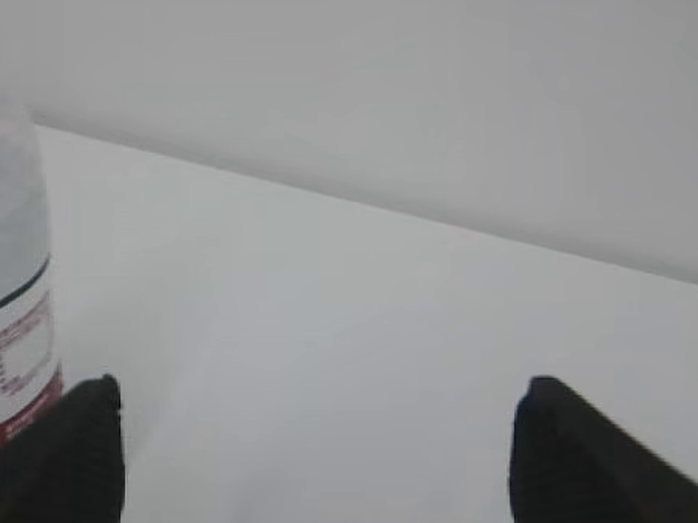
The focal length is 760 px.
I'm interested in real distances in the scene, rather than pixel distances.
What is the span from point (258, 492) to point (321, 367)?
7.9 cm

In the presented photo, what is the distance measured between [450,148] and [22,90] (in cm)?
30.6

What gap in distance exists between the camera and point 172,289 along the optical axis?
390 millimetres

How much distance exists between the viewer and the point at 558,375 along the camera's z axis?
0.377m

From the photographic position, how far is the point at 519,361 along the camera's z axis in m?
0.382

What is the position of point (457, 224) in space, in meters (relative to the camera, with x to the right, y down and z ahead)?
(0.073, -0.025, 0.510)

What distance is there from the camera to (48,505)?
0.286 feet

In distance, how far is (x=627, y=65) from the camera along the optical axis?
435 millimetres

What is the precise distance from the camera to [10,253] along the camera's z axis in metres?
0.173

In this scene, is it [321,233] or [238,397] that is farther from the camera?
[321,233]

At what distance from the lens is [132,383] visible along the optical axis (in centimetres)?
32.9

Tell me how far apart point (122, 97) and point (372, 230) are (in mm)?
202

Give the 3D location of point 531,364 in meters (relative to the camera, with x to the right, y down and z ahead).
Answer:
(0.090, 0.051, 0.381)

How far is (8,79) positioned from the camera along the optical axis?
1.739 ft

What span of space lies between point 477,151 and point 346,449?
9.33 inches

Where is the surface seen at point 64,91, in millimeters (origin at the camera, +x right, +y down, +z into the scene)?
(-201, -120, 527)

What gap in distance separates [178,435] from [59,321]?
3.68 inches

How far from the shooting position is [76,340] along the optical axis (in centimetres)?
34.6

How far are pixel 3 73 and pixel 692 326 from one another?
476mm
